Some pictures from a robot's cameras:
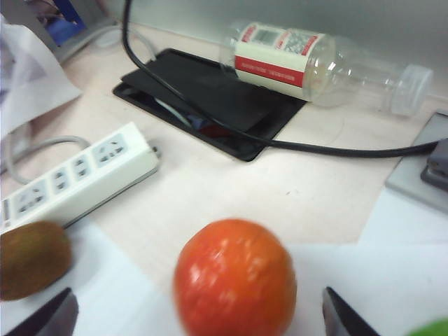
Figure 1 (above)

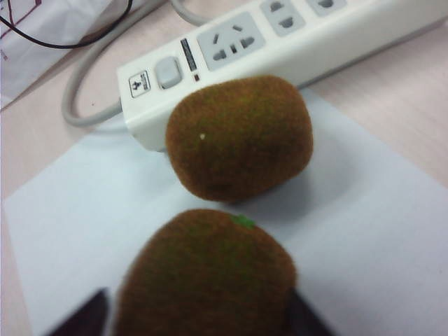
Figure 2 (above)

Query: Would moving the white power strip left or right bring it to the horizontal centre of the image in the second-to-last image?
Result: right
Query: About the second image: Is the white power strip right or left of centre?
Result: right
